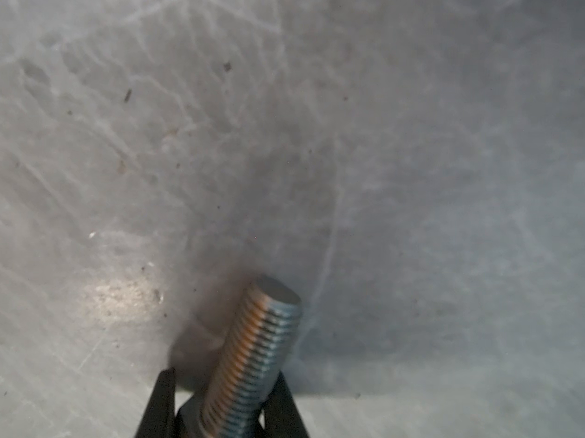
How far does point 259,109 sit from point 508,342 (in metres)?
0.09

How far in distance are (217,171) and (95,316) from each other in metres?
0.06

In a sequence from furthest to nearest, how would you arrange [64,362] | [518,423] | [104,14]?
[518,423]
[64,362]
[104,14]

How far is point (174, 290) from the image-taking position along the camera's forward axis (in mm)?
85

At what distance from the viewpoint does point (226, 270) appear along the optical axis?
0.281 feet

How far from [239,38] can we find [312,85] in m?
0.02

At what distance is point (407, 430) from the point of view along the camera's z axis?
112 mm

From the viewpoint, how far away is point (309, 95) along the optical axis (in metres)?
0.07

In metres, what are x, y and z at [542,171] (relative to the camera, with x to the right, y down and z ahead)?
(0.058, -0.011, 0.090)

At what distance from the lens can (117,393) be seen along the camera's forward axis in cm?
9.4

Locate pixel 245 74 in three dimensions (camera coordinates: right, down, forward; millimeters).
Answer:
(-11, -32, 71)

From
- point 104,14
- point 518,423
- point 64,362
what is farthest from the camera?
point 518,423

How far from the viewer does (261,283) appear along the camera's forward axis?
8.4cm

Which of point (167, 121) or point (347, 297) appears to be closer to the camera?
point (167, 121)

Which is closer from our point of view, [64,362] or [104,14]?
[104,14]

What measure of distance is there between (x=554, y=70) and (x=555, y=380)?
8.3 centimetres

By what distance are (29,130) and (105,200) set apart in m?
0.03

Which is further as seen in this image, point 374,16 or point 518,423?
point 518,423

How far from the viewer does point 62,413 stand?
0.09 metres

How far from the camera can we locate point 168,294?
0.280 ft

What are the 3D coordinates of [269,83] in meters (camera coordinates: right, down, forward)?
(-0.006, -0.030, 0.073)

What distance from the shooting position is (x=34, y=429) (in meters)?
0.09

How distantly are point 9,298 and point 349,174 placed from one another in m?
0.10
